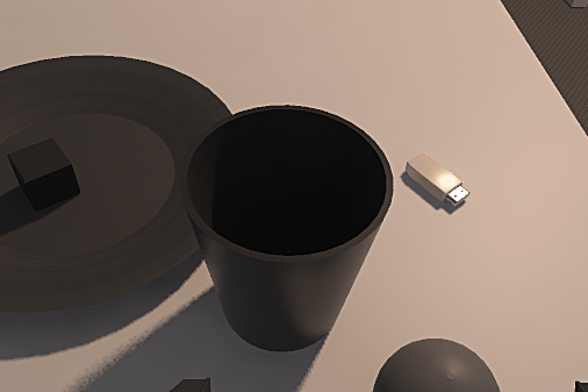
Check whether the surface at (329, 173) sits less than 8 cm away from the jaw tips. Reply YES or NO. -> NO.
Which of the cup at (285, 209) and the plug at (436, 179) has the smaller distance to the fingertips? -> Pretty sure it's the cup.
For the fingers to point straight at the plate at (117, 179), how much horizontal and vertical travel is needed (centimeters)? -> Jog 14.9 cm to the left and 0.8 cm up.
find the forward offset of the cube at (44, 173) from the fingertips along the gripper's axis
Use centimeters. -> 20.3 cm forward.
